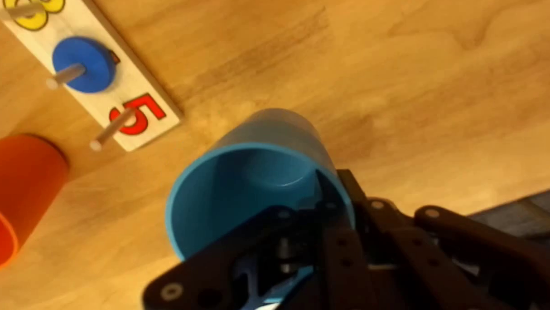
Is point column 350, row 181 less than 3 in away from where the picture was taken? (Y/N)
N

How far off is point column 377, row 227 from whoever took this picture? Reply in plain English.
Close to 4.4 in.

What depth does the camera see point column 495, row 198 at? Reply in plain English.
Somewhere near 11.4 in.

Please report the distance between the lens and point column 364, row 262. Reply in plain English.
The depth is 3.5 in.

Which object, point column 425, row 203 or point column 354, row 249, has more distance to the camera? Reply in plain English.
Point column 425, row 203 is farther.

